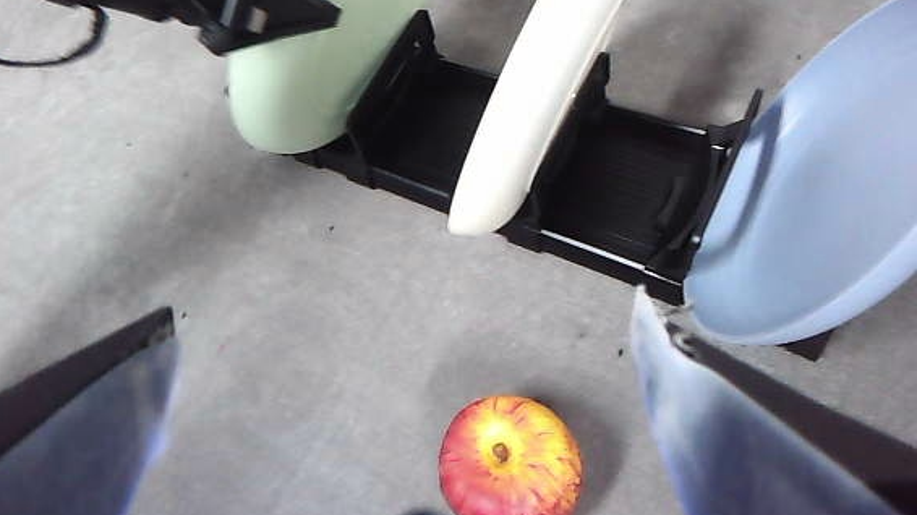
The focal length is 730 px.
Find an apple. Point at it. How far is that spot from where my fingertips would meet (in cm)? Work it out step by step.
Where the fingertips would meet: at (410, 327), depth ≈ 13.4 cm
Apple: at (512, 457), depth ≈ 36.2 cm
Ahead = object depth - fingertip depth = 36.2 - 13.4 = 22.8 cm
Right of the fingertips ≈ 5.0 cm
Down from the fingertips ≈ 10.8 cm
Straight-line distance = sqrt(ahead^2 + right^2 + down^2) = sqrt(22.8^2 + 5.0^2 + 10.8^2) = 25.7 cm
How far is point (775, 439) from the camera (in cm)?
9.3
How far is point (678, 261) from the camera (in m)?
0.427
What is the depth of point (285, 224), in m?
0.542
